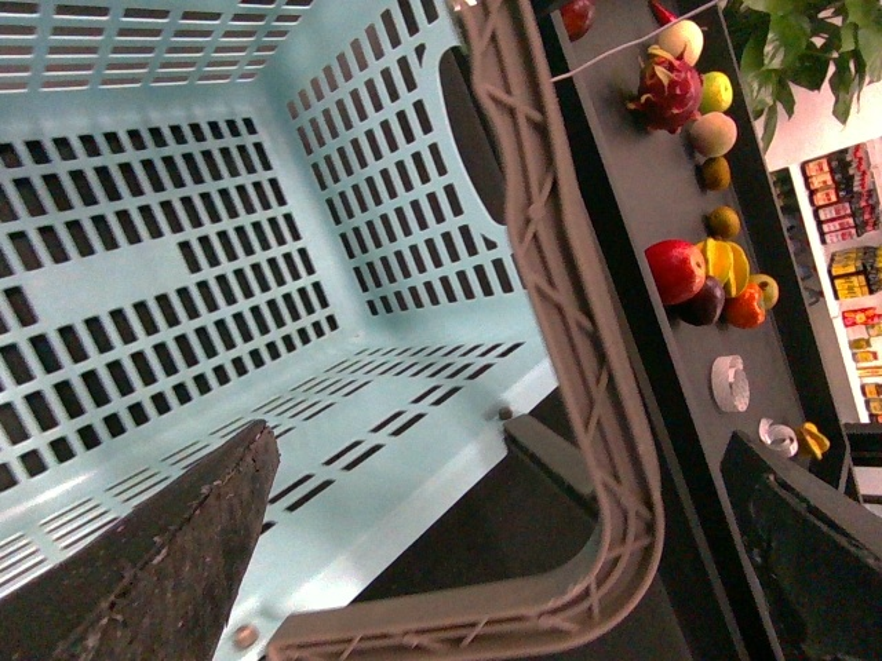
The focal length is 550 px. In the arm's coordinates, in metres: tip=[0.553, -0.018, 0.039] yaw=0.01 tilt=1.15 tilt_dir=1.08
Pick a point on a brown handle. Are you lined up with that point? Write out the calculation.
Brown handle: at (579, 412)
Going straight down, the gripper lands at: (52, 514)
Offset right in the image ~ 0.019 m
Offset up in the image ~ 0.008 m
Image right, in the arm's axes = (cos(yaw), sin(yaw)) = (cos(0.01), sin(0.01)) = (1.000, 0.010)
Image up, in the arm's axes = (-sin(yaw), cos(yaw)) = (-0.010, 1.000)
Move = offset right * image right + offset up * image up = 0.019 * (1.000, 0.010) + 0.008 * (-0.010, 1.000) = (0.019, 0.008) m
Target = tip + move = (0.553, -0.018) + (0.019, 0.008) = (0.572, -0.010) m
Distance to move = sqrt(0.019**2 + 0.008**2) = 0.021 m
Lined up (within 0.02 m)? 0.021 >= 0.02, so no
